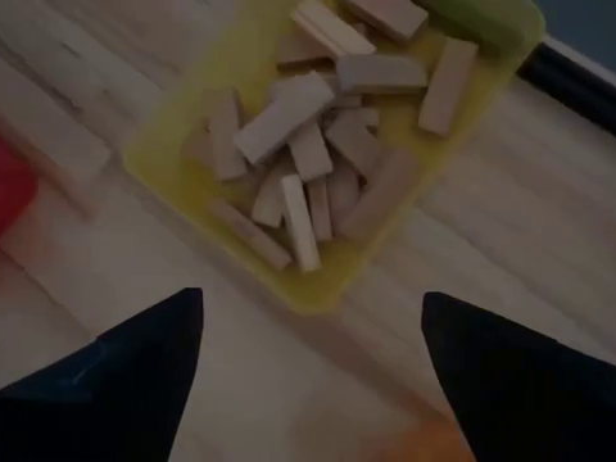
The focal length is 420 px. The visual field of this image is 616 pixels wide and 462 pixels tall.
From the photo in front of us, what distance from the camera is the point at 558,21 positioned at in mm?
345

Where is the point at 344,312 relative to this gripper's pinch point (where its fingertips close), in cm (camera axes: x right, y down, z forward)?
(2.6, 4.6, 22.5)

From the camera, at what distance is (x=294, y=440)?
327 millimetres

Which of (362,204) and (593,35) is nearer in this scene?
(362,204)

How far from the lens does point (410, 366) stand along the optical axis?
1.072 ft

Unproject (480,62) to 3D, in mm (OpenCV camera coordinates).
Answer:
(134, -132, 335)

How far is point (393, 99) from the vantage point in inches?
13.59

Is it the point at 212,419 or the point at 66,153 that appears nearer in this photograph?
the point at 212,419

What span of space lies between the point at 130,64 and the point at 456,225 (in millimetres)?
316

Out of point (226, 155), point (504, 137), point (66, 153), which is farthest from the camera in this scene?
point (66, 153)

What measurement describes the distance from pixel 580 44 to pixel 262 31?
25.5cm

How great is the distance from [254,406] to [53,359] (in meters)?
0.182

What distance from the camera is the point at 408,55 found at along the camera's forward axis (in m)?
0.338

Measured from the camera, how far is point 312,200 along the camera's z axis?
1.035 feet

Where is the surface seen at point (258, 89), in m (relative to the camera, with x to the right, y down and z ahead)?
(-0.042, -0.120, 0.353)

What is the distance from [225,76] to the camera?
36.0cm

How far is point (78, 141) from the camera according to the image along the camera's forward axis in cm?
36.6

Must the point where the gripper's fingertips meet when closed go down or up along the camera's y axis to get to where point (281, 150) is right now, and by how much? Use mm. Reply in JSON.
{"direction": "up", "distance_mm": 81}

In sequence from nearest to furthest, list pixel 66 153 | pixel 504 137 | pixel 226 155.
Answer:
1. pixel 226 155
2. pixel 504 137
3. pixel 66 153

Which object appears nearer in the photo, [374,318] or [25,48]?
[374,318]

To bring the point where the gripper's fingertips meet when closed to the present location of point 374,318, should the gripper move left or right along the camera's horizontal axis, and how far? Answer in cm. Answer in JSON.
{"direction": "right", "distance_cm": 4.9}

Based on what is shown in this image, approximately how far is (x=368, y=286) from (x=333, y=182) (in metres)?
0.087

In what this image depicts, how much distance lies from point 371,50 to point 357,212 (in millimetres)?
124

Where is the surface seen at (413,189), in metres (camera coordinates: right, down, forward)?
(0.073, -0.029, 0.296)

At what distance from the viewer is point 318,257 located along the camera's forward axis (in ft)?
1.094

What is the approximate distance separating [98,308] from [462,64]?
35.9 centimetres

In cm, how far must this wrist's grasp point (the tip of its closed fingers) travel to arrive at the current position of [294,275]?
22.2
